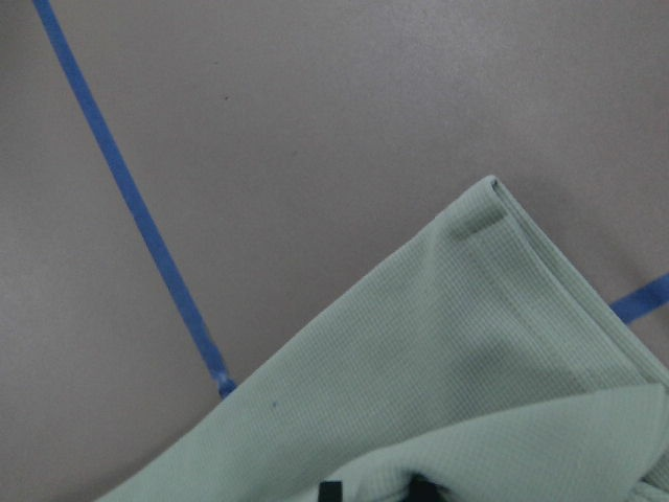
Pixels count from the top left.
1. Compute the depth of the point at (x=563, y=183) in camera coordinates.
20.4cm
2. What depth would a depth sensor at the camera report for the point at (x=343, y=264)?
22.7cm
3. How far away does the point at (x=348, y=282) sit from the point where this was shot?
22.5cm
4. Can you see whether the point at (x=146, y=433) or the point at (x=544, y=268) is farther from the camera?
the point at (x=146, y=433)
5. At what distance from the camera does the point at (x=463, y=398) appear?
20.2cm
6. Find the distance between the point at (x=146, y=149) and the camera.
26.3cm
